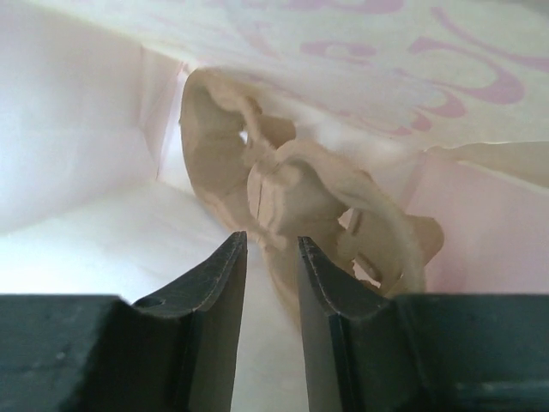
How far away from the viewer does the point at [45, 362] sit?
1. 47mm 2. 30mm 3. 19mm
2
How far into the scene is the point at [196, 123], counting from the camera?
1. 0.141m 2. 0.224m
2
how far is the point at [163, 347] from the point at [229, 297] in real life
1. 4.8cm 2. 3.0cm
1
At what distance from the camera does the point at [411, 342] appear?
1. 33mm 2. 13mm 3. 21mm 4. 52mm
1
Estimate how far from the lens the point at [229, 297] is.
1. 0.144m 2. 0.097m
2
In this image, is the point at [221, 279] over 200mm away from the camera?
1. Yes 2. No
2
